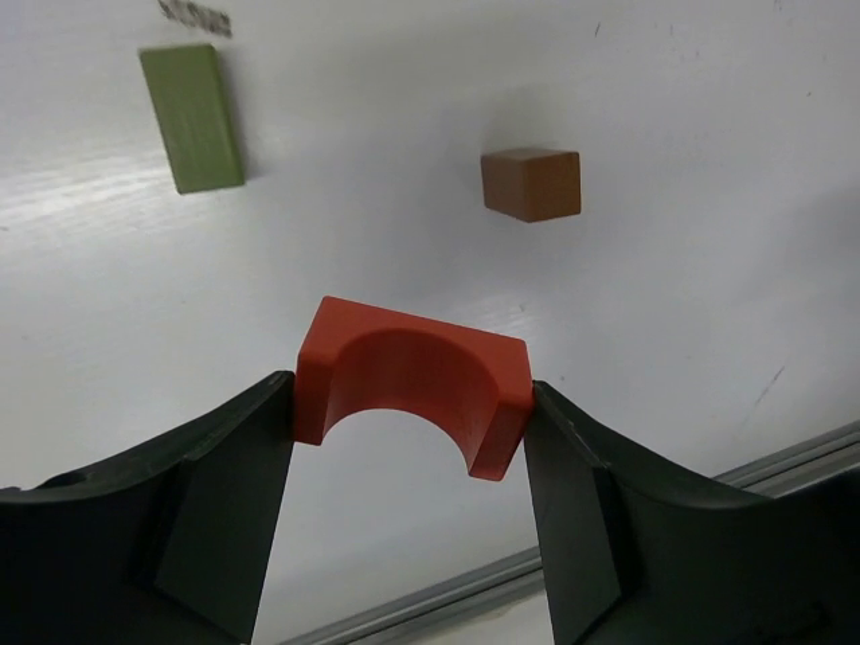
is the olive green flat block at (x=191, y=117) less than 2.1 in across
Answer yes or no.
yes
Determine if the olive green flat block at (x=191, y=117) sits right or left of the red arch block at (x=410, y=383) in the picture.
left
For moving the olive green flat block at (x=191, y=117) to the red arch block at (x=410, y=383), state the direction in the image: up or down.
down
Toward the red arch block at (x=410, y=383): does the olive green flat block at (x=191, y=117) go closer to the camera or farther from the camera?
closer
